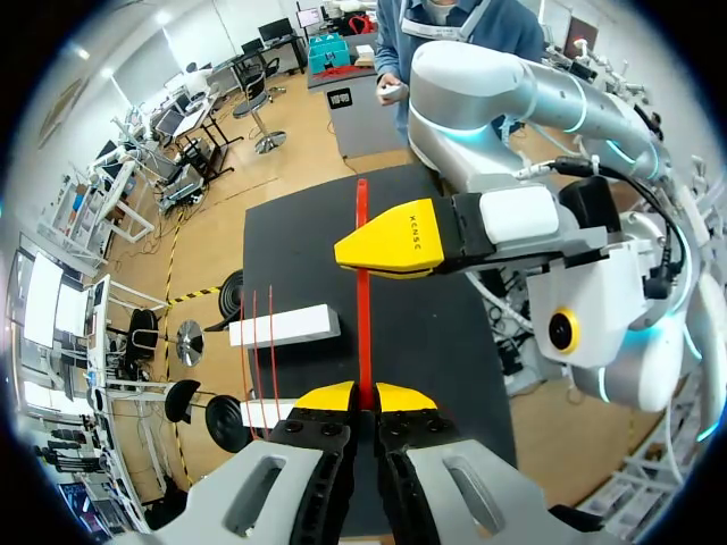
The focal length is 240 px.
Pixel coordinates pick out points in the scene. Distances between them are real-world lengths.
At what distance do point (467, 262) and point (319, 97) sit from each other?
10.834ft

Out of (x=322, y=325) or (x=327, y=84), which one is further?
(x=327, y=84)

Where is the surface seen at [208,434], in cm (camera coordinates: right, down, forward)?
(-122.0, 117.0, 124.2)

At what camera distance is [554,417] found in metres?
1.024

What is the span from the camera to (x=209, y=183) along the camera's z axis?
206.8 centimetres

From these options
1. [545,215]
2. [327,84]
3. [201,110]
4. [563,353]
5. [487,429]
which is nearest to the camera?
[545,215]

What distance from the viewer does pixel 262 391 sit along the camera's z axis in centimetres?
59.3

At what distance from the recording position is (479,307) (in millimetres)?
608

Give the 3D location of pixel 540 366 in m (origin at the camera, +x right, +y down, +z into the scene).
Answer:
(0.956, 0.477, 1.032)

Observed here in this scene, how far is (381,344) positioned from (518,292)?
1.006 metres

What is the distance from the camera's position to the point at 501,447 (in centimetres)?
46.5

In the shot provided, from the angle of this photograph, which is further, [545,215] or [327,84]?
[327,84]

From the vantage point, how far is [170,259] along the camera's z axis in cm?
179.5

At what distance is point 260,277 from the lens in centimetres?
70.9

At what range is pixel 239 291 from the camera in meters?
1.154

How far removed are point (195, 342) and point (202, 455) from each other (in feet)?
3.174

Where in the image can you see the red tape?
(364,324)

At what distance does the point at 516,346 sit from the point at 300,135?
102.18 inches
